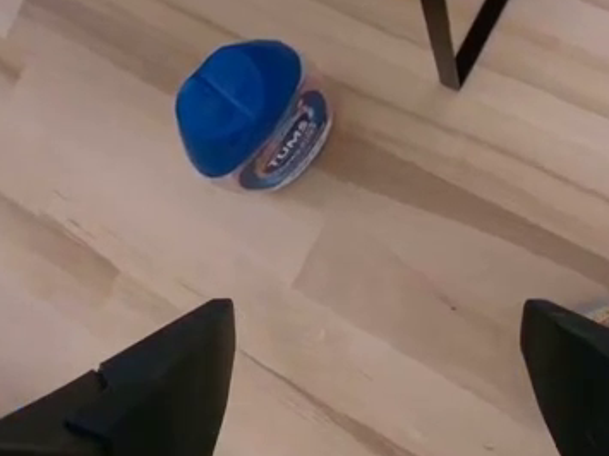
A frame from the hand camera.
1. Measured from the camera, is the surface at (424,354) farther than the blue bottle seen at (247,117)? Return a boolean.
true
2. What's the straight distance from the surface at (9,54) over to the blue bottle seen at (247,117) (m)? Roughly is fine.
around 0.25m
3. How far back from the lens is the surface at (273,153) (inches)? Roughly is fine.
around 11in
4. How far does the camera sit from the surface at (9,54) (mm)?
around 397mm
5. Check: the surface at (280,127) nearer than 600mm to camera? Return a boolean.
true
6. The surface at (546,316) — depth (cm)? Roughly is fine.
around 9cm
